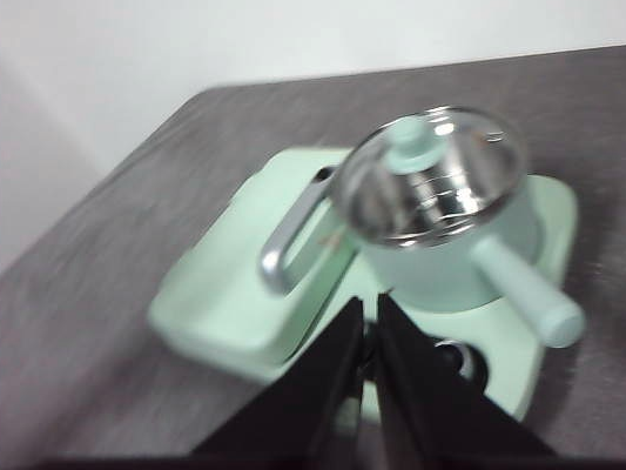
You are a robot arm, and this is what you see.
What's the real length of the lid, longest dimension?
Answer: 15.0 centimeters.
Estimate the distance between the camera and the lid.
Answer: 41.5 centimeters.
